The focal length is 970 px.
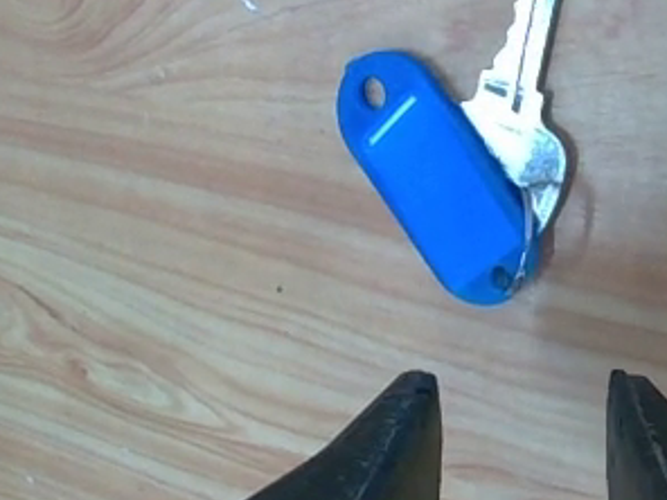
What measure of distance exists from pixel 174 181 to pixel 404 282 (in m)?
0.055

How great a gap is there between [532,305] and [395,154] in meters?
0.035

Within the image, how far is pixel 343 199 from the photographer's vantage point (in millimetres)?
183

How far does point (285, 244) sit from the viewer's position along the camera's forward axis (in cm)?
19.3

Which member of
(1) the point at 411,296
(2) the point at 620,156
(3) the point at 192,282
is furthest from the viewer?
(3) the point at 192,282

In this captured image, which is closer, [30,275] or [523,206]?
[523,206]

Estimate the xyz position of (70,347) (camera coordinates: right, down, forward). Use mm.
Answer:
(-59, 23, 238)

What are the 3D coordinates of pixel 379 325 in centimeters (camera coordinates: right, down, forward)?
(0.9, 1.4, 18.5)

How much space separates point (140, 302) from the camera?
0.221m

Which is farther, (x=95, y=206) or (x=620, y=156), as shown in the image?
(x=95, y=206)

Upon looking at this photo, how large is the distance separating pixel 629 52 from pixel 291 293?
0.084 m

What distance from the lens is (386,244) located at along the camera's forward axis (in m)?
0.180

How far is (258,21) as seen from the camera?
184 millimetres

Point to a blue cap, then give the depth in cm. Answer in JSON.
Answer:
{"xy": [449, 179], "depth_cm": 16.3}

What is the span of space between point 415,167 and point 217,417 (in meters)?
0.081

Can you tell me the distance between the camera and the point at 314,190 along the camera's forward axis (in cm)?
18.6

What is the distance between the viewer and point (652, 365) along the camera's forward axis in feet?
0.507

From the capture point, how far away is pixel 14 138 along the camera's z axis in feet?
0.757
